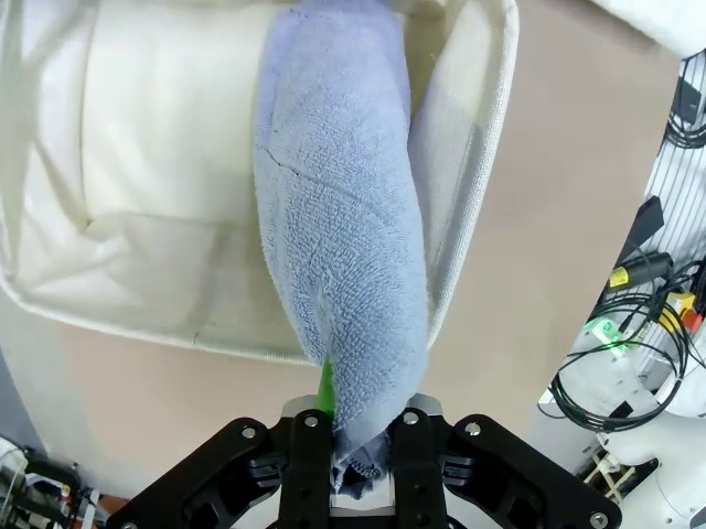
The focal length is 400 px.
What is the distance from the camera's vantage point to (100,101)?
0.808ft

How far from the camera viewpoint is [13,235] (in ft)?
0.64

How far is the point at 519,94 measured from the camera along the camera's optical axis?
0.29 meters

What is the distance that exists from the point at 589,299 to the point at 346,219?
39.5 centimetres

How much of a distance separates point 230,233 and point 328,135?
0.573 ft

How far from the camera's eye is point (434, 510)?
0.08m

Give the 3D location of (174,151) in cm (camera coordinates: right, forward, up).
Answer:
(-13.5, 27.6, 9.0)

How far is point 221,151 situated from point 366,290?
0.21 meters

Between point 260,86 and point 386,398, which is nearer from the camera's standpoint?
point 386,398

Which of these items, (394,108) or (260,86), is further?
(260,86)

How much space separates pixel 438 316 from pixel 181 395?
324mm

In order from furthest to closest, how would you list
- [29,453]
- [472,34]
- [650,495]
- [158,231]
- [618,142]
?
[29,453] → [650,495] → [618,142] → [158,231] → [472,34]

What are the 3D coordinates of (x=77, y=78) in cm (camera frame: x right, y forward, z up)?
(-20.7, 22.7, 14.4)

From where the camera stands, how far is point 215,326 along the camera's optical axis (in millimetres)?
228

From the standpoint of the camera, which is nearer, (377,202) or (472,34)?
(377,202)

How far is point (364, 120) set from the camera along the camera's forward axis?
0.525 ft

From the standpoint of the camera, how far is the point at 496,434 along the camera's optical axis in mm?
103

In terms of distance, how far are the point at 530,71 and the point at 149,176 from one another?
32.1cm

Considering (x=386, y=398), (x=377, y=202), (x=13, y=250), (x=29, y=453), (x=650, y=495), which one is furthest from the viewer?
(x=29, y=453)

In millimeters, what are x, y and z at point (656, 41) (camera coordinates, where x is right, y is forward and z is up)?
(309, 269, 231)

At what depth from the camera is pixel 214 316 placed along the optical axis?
23.5 centimetres

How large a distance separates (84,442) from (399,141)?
2.34 meters

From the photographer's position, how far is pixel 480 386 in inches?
17.90
